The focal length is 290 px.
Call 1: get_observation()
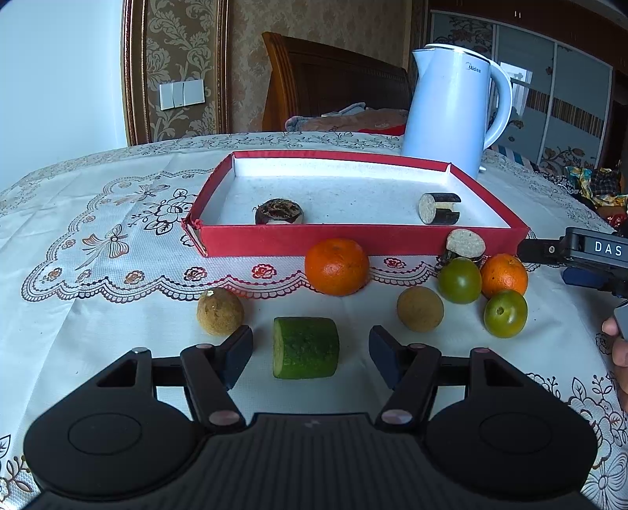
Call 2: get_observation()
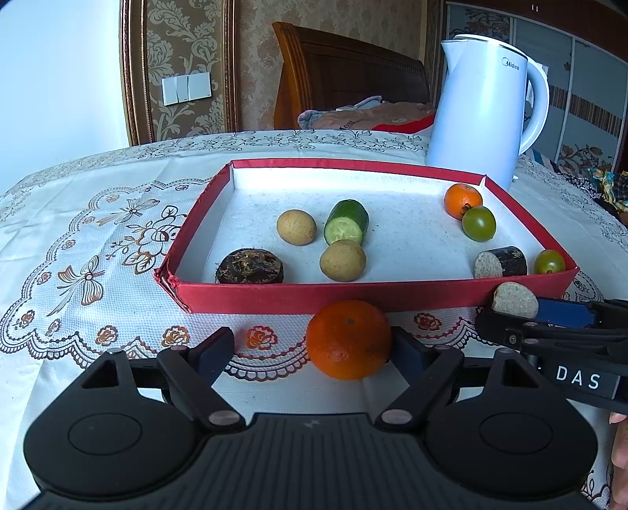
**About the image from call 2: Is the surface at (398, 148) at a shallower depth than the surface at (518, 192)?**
no

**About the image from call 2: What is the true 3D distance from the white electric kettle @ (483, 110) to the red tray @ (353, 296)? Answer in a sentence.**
It's about 0.347 m.

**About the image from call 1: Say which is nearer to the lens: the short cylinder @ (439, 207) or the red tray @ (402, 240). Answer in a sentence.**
The red tray is nearer the lens.

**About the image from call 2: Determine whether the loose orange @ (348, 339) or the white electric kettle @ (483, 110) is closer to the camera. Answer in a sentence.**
It looks like the loose orange is nearer.

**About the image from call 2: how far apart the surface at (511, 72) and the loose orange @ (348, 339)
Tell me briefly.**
Roughly 0.415 m in a straight line.

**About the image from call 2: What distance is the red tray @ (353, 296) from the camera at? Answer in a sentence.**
Its depth is about 0.164 m.

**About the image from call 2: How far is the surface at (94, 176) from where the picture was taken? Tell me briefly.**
Roughly 0.380 m.

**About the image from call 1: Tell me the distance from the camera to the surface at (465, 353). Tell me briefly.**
Somewhere near 0.162 m.

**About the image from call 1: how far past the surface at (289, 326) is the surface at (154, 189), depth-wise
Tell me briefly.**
About 0.199 m further away.

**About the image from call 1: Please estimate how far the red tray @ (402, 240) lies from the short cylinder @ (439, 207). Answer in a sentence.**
My estimate is 0.074 m.

